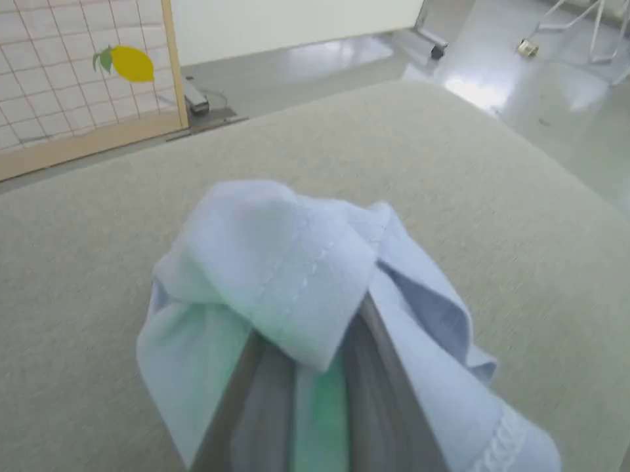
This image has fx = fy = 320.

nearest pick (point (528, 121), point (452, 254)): Point (452, 254)
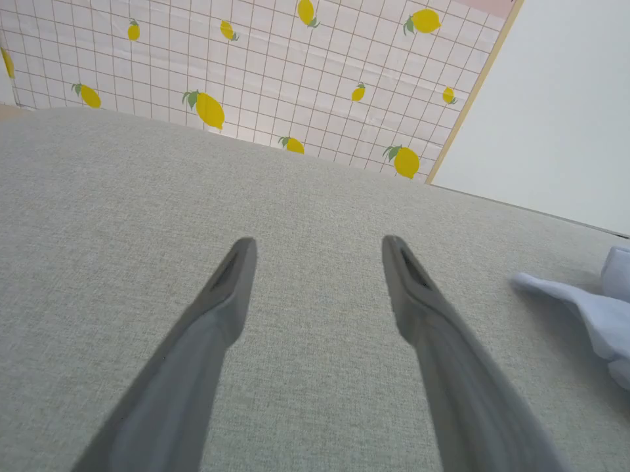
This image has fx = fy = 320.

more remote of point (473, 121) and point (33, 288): Point (473, 121)
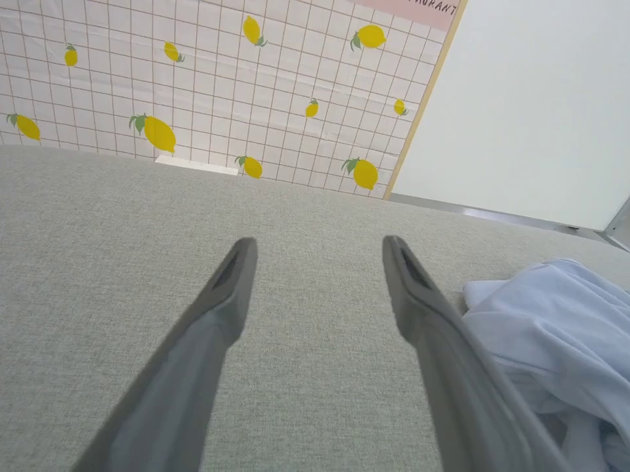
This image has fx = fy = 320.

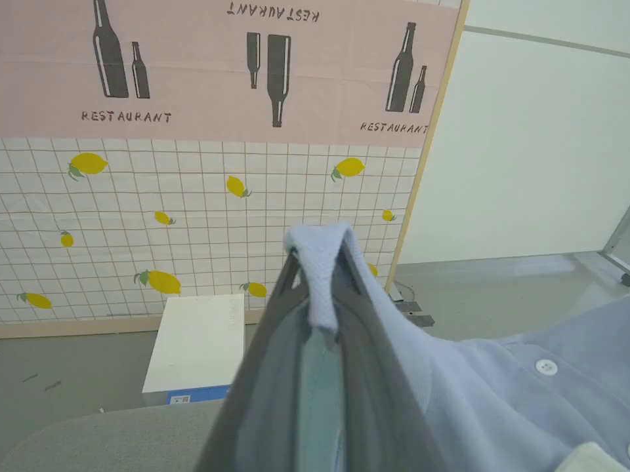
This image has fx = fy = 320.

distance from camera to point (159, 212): 760 millimeters
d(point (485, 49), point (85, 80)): 979 millimeters
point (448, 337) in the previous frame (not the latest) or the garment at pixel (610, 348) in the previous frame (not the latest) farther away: The garment at pixel (610, 348) in the previous frame (not the latest)
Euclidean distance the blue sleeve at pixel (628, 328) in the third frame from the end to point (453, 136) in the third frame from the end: 770 millimeters
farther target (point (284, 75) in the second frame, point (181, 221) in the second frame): Point (284, 75) in the second frame
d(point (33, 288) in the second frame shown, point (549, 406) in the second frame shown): 331 millimeters
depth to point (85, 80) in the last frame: 573 millimeters
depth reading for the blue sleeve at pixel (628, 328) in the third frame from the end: 232 millimeters
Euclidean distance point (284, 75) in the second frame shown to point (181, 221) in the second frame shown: 695 millimeters
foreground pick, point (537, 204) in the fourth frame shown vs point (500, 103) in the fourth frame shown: Point (500, 103) in the fourth frame shown
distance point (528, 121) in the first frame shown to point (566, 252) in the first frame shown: 1217 millimeters
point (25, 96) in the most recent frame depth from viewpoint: 566 millimeters
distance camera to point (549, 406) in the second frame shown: 209 millimeters
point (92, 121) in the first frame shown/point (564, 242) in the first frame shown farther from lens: Point (92, 121) in the first frame shown
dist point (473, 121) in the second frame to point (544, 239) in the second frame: 788 millimeters
